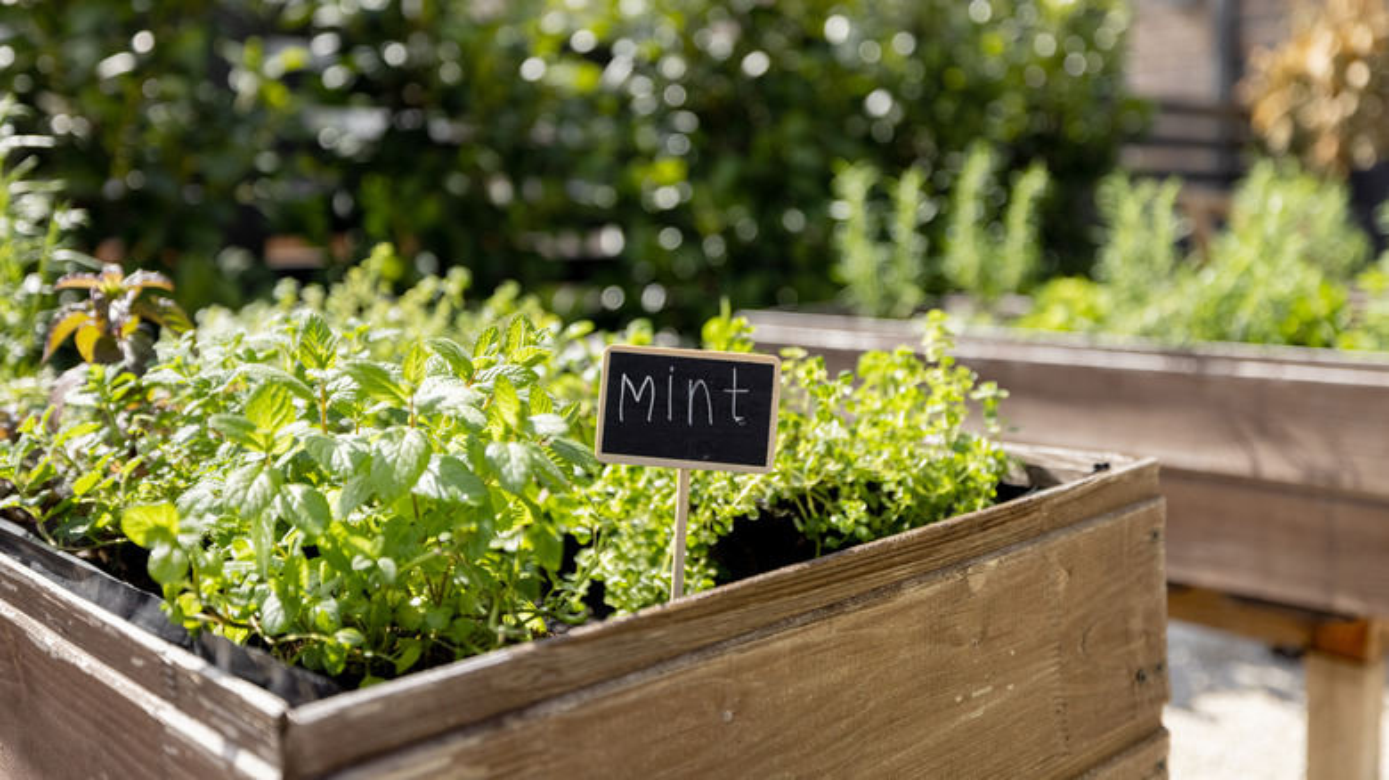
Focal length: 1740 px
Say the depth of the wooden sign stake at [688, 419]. 99.2 centimeters
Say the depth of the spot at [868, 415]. 117.7 centimeters
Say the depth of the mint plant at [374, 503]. 99.6 centimeters
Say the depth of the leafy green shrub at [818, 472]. 114.8 centimeters
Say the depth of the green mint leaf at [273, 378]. 93.3 centimeters
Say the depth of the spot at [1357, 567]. 172.2 centimeters
